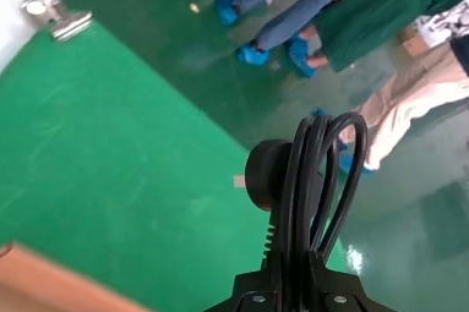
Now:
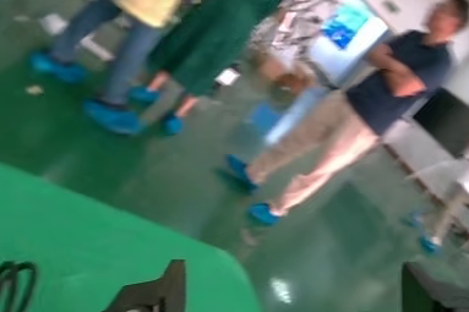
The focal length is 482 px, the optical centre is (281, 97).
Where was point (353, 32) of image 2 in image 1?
out of view
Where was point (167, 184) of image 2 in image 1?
[284, 129]
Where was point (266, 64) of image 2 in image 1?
[411, 40]
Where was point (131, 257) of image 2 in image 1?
[249, 199]
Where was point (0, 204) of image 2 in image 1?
[155, 116]
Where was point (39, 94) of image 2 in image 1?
[196, 13]
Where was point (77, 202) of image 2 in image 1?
[216, 132]
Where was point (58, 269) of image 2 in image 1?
[187, 189]
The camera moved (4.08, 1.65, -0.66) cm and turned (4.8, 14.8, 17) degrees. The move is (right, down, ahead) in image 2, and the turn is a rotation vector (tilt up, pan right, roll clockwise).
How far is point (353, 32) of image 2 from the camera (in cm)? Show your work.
Same point in image 1: out of view, so can't triangulate
Estimated depth ≈ 628.8 cm
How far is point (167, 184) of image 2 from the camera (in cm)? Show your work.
Same point in image 1: (284, 129)
Lens distortion: small
Without the rotation = (284, 129) rotated by (-4.8, -14.8, -17) degrees = (174, 188)
Disparity in x = 174 - 167 = 7 px, too small to triangulate
Estimated depth ≈ 235.7 cm
